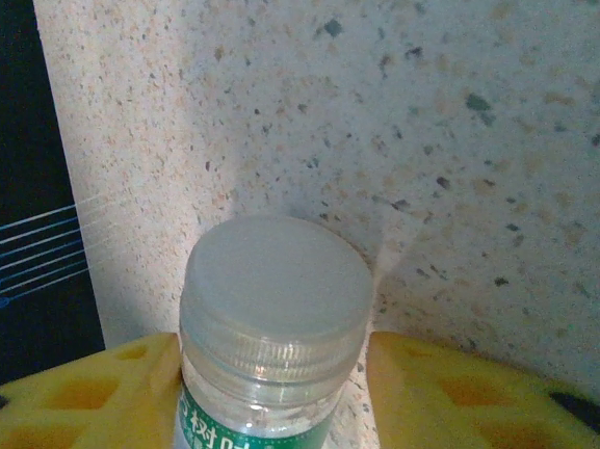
Query: Am I right that the white cap at [278, 295] is wider than 9 centimeters?
Result: Nope.
Query: Please tell me the depth of the white cap at [278, 295] as seen from the camera. Tell me briefly.
Result: I'd say 7.8 centimeters.
